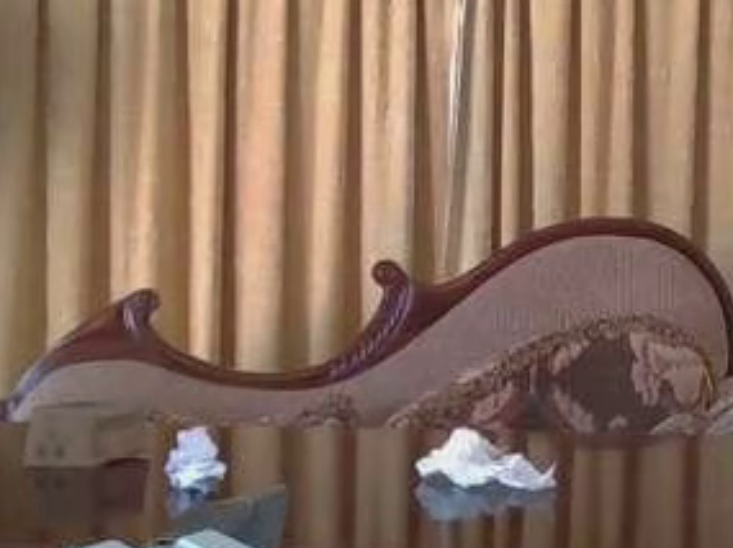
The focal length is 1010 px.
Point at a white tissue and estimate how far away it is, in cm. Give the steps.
Pixel: (471, 461)
Edges: (435, 449), (553, 483)
Apparent size = √((553 − 435)² + (483 − 449)²) = 123 px
Real size ≈ 11.3 cm
Depth = focal length × real size / apparent size = 1010 × 11.3 / 123 = 92.8 cm
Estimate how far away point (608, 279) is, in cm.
225.1
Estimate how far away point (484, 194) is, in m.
2.807
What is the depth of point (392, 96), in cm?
277.6
